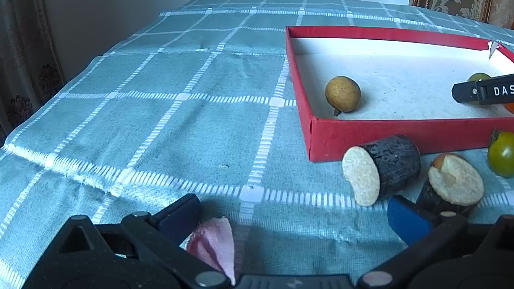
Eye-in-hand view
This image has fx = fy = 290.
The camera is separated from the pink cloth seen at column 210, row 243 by 0.119 m.
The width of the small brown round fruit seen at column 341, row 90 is 0.026 m.
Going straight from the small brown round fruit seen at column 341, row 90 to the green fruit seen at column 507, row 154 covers 0.132 m.
